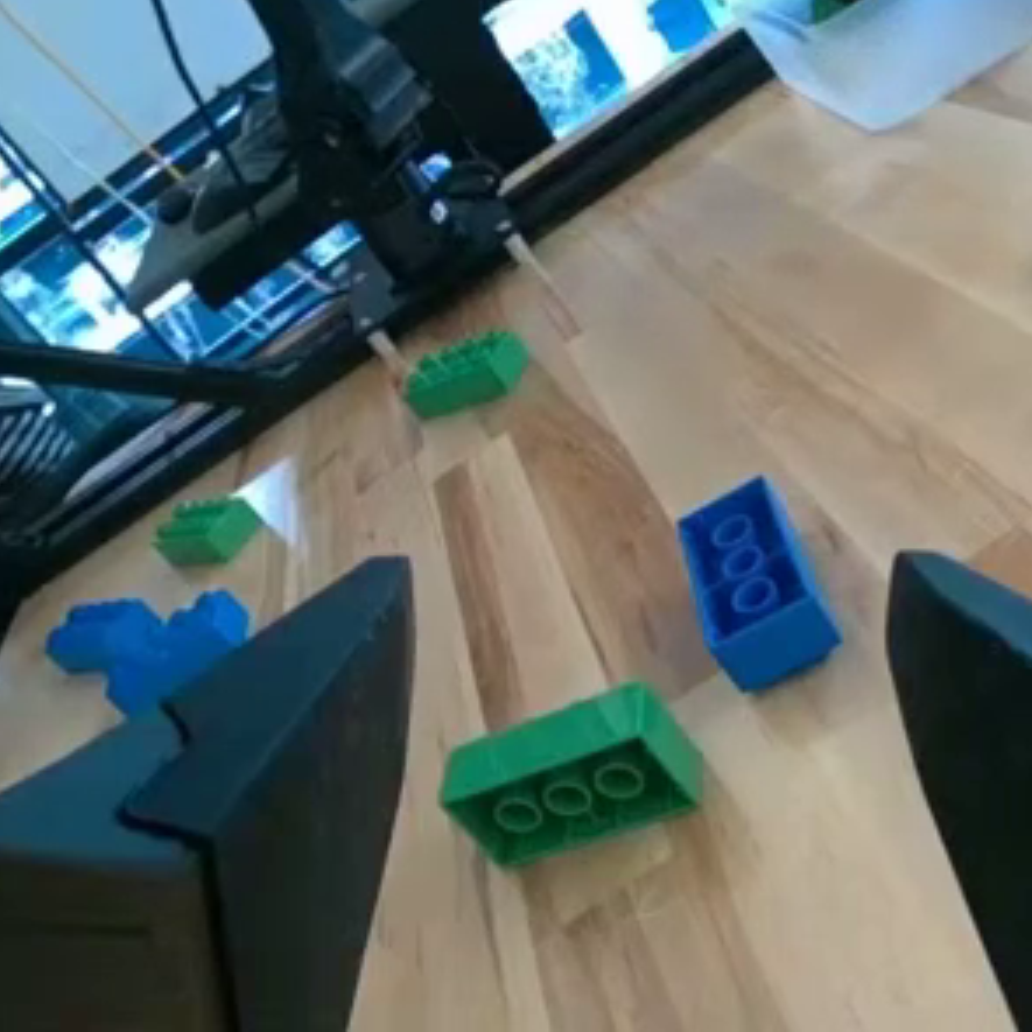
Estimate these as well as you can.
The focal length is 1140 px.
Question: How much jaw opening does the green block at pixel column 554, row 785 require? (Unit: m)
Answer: 0.037 m.

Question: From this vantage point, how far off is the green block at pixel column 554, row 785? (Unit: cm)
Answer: 30.1 cm.

